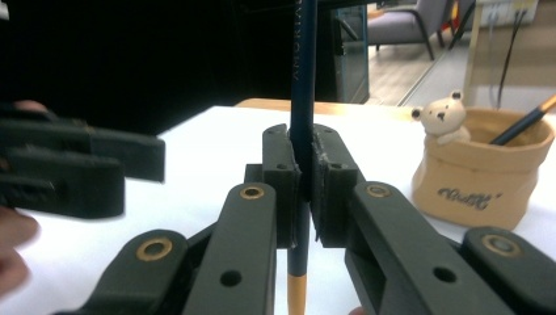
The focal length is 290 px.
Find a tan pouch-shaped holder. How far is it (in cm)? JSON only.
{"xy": [475, 176], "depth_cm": 20.0}
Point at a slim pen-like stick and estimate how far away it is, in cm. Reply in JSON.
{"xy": [535, 114], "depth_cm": 20.2}
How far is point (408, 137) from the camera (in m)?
0.368
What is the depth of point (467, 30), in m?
3.166
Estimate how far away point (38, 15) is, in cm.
84.7
